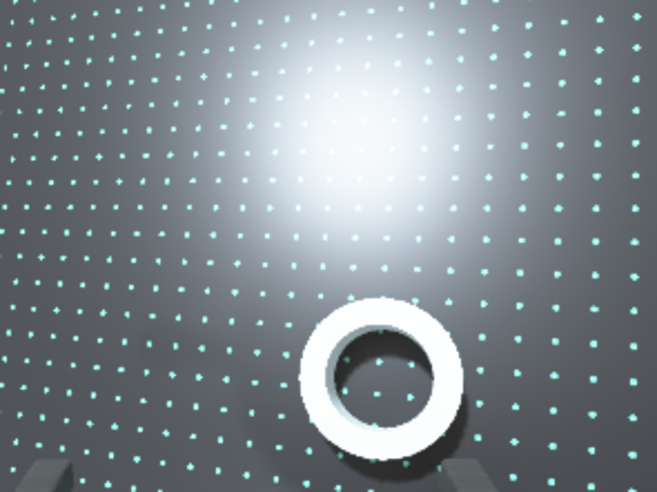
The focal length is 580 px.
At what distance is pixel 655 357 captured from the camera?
0.592 ft

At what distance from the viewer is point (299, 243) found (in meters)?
0.206

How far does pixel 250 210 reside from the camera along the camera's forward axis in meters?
0.212

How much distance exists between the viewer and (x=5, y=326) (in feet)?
0.712

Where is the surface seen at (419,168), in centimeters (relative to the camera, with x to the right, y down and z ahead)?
(2.9, -2.5, 20.6)

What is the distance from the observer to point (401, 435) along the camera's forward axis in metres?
0.167

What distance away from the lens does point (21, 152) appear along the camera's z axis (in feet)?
0.770

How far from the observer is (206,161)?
0.720 ft

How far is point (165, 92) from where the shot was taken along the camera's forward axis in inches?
9.03

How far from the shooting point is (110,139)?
0.229m
